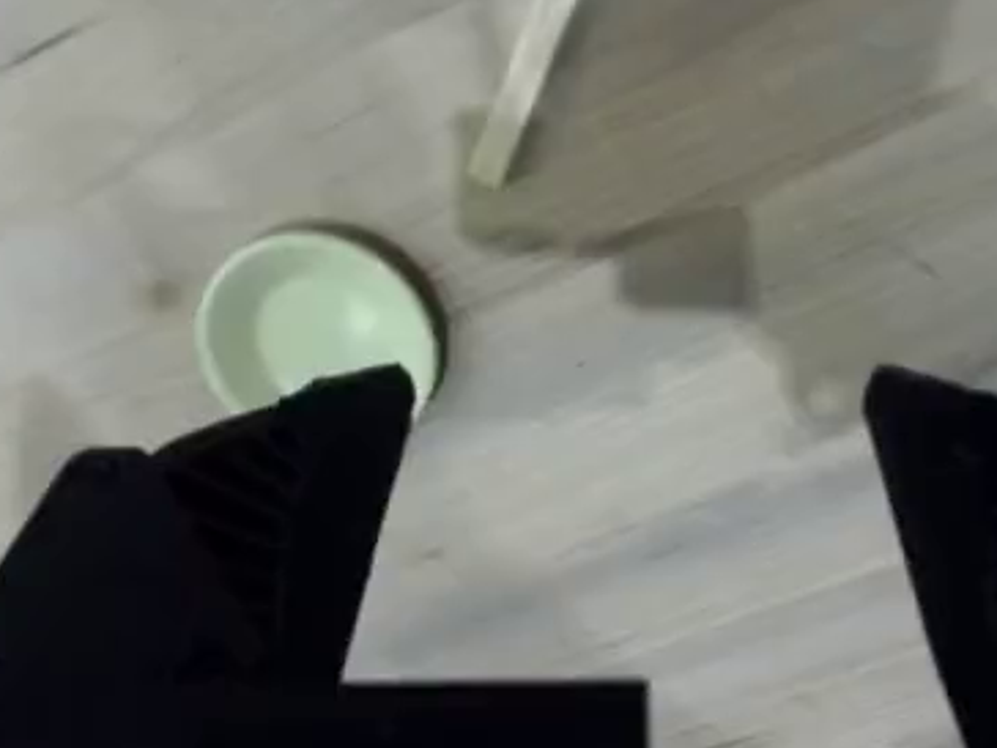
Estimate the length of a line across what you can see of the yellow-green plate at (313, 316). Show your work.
Actual size ≈ 8.1 cm
Edges: (195, 313), (442, 321)
Apparent size = √((442 - 195)² + (321 - 313)²) = 247 px
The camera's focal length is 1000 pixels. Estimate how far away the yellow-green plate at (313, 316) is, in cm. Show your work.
Depth = focal length · actual size / apparent size = 1000 · 8.1 / 247 = 32.8 cm
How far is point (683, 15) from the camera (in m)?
0.295
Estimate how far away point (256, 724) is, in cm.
11.6
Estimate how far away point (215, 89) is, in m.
0.313
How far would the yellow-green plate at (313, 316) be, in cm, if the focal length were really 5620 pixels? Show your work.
Depth = focal length · actual size / apparent size = 5620 · 8.1 / 247 = 184.3 cm
